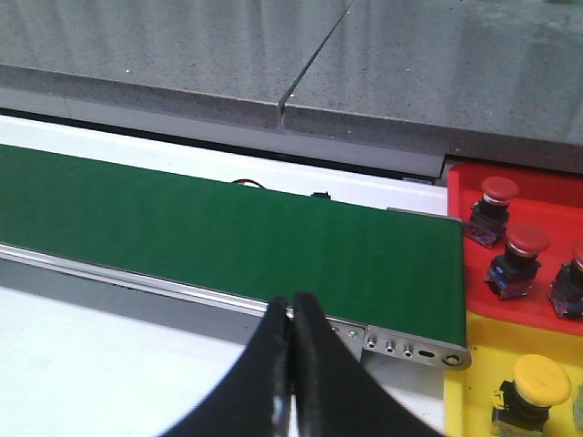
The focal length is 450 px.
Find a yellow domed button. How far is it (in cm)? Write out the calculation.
Location: (541, 381)
Opposite edges: (515, 380), (569, 380)
Span in the image = 569 - 515 = 54 px
Physical span: about 3.7 cm
Depth = focal length * physical span / span in the image = 450 * 3.7 / 54 = 30.8 cm
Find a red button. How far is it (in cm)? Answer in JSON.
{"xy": [529, 238], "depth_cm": 42.3}
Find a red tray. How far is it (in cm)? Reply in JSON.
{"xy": [549, 200], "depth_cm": 57.9}
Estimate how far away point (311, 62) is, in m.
0.71
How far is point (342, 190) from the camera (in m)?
0.61
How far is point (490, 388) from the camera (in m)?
0.39
